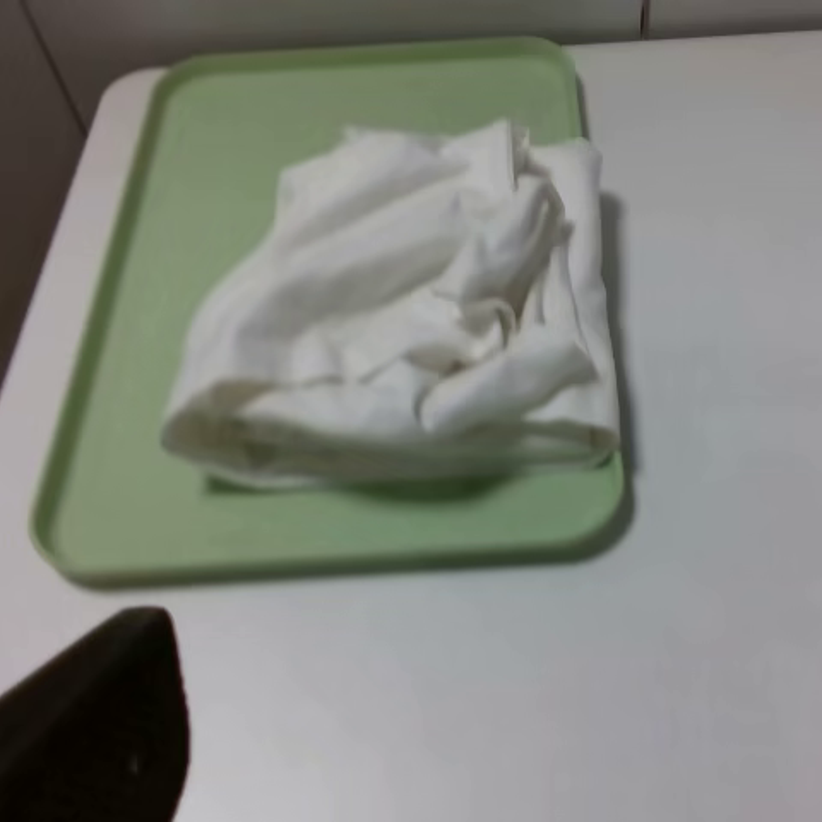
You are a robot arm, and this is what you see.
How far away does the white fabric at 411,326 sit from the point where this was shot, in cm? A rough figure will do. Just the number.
46
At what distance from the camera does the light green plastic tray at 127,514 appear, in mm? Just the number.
476
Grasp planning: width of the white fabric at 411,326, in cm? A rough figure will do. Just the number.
19
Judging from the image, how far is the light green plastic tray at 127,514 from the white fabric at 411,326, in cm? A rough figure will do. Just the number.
16
